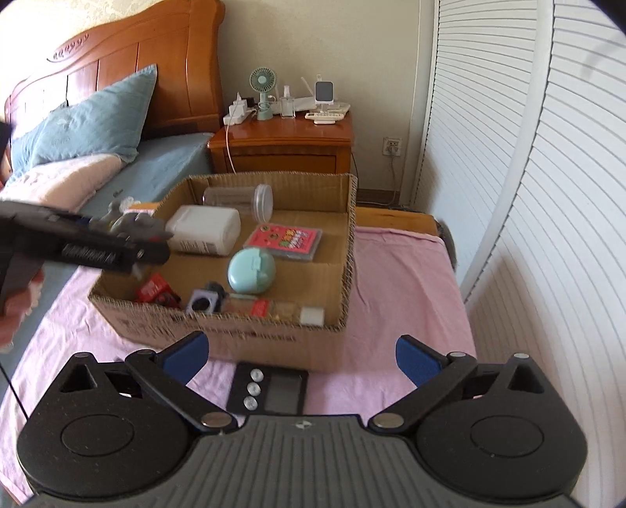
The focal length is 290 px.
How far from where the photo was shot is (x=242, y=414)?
0.225 metres

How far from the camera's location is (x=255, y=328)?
21.3 centimetres

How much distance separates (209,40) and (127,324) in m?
1.062

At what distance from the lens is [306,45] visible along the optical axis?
92.3 centimetres

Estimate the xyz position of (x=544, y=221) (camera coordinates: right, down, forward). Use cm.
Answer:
(37.9, -7.3, 34.0)

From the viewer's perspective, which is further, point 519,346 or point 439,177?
point 439,177

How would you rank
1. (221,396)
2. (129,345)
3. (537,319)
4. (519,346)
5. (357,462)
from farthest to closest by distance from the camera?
(519,346), (537,319), (129,345), (221,396), (357,462)

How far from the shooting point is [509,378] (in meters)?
0.065

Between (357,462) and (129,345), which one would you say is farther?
(129,345)

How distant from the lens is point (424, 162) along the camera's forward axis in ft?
3.696

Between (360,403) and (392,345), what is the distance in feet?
0.227

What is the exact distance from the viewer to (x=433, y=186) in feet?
3.364

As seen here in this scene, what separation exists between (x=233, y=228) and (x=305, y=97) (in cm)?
91.9

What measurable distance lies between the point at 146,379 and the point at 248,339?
0.159 metres

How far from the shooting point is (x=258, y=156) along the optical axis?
89.4cm

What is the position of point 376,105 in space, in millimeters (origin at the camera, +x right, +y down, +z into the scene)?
(310, -695, 1082)

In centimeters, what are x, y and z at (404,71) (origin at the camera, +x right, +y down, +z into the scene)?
(41.4, -80.8, 94.7)

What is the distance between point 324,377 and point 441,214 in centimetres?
88.5

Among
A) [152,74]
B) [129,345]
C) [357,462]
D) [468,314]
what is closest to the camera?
[357,462]

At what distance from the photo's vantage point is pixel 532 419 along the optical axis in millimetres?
45

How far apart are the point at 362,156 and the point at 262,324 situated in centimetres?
122.6

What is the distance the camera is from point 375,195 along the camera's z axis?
4.573ft

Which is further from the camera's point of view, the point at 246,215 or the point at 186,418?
the point at 246,215
